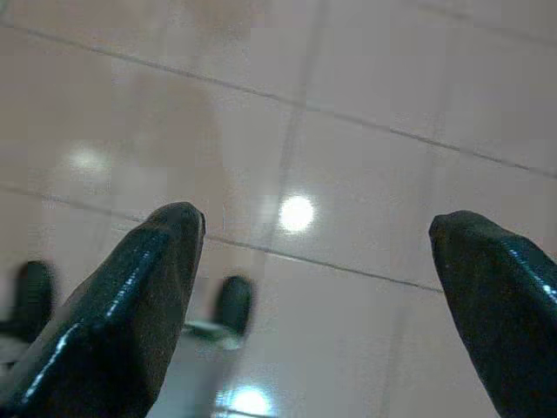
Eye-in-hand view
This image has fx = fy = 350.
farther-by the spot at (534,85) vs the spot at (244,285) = 19.8 centimeters
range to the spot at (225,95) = 69.3 centimeters
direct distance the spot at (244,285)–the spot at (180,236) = 58.7 centimeters
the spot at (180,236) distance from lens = 8.0 centimeters
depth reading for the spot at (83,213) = 63.2 centimeters
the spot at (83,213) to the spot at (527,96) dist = 100.6 centimeters
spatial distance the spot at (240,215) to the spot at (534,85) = 77.1 centimeters
